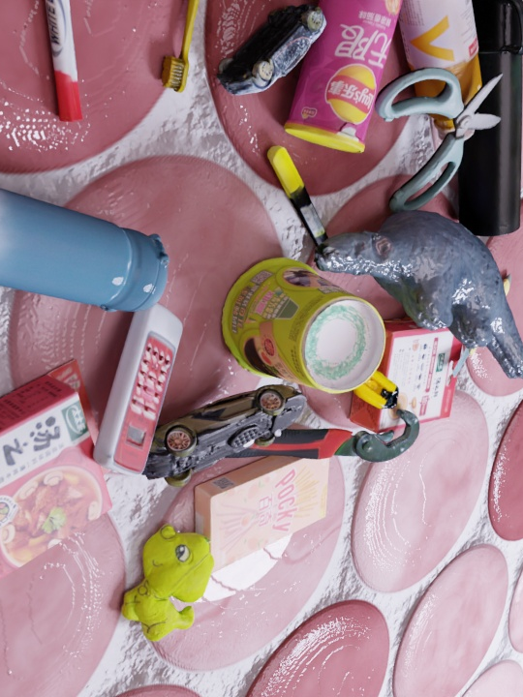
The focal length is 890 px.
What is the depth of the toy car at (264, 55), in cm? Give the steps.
Endpoints: (229, 92), (318, 6)
True size ≈ 9.8 cm
Size in pixels = √((318 − 229)² + (92 − 6)²) = 124 px
Distance from the camera = focal length × true size ÷ size in pixels = 890 × 9.8 ÷ 124 = 70.3 cm
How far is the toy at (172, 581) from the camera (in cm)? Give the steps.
Endpoints: (193, 532), (151, 641)
True size ≈ 10.6 cm
Size in pixels = √((193 − 151)² + (641 − 532)²) = 117 px
Distance from the camera = focal length × true size ÷ size in pixels = 890 × 10.6 ÷ 117 = 80.6 cm
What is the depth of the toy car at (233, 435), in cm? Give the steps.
Endpoints: (143, 472), (302, 394)
True size ≈ 15.3 cm
Size in pixels = √((302 − 143)² + (472 − 394)²) = 177 px
Distance from the camera = focal length × true size ÷ size in pixels = 890 × 15.3 ÷ 177 = 76.9 cm
